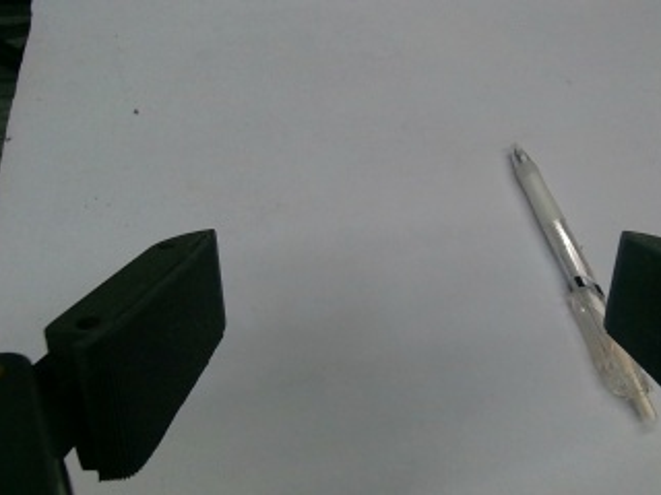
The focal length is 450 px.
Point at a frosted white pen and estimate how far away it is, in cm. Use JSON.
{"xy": [618, 370], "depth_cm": 19.0}
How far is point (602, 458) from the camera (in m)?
0.18
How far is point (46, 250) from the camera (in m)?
0.19
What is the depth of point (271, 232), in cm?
21.1
